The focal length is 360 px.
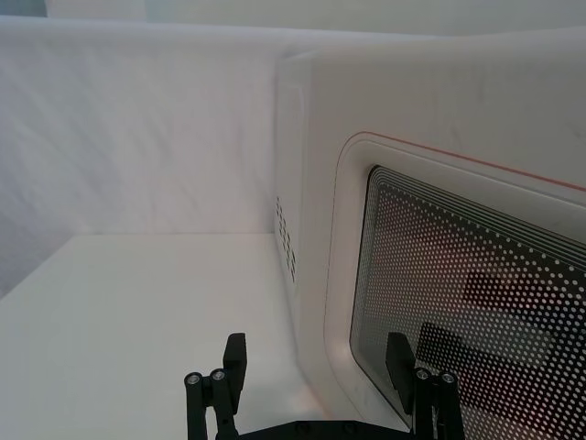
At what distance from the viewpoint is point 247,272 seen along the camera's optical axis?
0.473 meters

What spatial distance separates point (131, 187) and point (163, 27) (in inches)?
8.80

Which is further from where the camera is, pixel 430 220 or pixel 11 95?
pixel 11 95

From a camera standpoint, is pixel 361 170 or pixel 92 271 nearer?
pixel 361 170

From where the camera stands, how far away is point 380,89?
0.539ft

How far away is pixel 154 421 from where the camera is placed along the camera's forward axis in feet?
0.903

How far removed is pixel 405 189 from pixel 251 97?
1.231 ft

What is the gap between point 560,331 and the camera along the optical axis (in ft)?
0.370

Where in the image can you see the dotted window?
[476, 293]

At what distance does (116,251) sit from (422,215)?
465mm

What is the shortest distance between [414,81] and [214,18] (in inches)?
20.50

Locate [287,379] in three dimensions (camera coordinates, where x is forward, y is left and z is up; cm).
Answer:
(32.0, 0.7, -14.1)

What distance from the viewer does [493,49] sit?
11.1 centimetres

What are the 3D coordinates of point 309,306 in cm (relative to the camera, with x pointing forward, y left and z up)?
(27.9, -1.0, -6.6)

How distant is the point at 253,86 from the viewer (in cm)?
48.7

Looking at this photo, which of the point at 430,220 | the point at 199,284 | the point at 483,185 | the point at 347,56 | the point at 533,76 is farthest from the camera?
the point at 199,284

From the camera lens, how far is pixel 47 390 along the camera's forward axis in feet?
0.963

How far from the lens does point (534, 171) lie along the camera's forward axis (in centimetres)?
10.3
